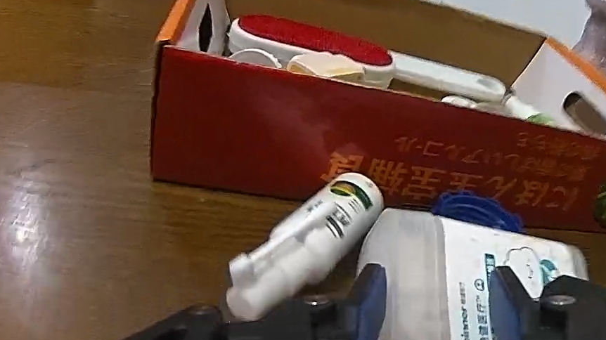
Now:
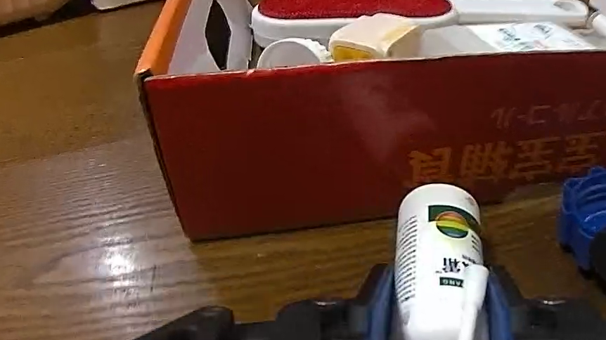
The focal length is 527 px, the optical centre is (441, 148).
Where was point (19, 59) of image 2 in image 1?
[24, 1]
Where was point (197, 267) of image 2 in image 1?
[151, 195]
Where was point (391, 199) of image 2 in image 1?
[310, 187]
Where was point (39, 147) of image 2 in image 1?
[37, 77]
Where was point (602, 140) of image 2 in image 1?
[478, 182]
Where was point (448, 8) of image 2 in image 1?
[389, 61]
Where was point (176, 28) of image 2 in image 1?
[186, 17]
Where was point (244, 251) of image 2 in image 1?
[191, 195]
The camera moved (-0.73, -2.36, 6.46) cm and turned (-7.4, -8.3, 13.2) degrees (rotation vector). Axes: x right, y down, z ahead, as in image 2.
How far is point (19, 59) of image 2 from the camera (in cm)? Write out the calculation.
In image 1: (24, 1)
Lens distortion: too large to triangulate
Depth by eye ≈ 30.2 cm
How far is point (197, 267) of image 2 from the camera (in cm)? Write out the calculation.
In image 1: (151, 195)
Lens distortion: too large to triangulate
Depth by eye ≈ 17.4 cm
